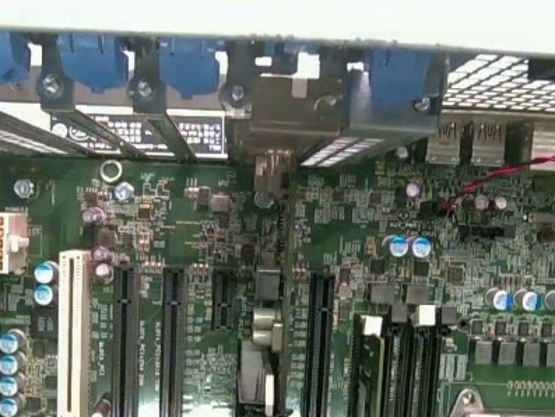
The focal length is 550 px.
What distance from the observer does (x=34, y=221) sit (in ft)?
0.733

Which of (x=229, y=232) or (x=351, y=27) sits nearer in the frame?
(x=351, y=27)

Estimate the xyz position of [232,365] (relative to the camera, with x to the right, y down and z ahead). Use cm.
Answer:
(-1.9, 6.7, 22.9)

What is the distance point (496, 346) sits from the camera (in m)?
0.236

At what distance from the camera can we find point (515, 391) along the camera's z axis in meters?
0.239

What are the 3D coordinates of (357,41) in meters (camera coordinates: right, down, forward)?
(0.011, -0.024, 0.083)

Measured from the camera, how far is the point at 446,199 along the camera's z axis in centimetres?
23.7

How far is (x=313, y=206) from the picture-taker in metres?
0.234

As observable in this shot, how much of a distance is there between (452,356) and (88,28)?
0.681 ft

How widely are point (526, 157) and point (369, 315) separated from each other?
0.087m

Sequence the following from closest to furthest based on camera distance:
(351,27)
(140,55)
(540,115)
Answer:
(351,27)
(140,55)
(540,115)

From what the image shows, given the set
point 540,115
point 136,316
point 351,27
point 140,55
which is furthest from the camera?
point 136,316

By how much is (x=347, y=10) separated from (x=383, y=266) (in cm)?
16.4

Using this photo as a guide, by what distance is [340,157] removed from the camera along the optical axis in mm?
191

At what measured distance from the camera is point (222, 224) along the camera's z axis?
23.1 centimetres

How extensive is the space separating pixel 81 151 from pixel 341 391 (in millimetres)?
145

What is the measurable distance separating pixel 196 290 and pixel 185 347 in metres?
0.025

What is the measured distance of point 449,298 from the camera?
0.237 metres

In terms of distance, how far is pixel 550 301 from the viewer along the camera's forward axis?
0.237 m

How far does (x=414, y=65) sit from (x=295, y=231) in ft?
0.411

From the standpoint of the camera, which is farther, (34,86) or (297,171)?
(297,171)

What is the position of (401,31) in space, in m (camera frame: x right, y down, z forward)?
(0.018, -0.025, 0.083)

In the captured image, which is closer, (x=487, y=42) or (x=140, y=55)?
(x=487, y=42)
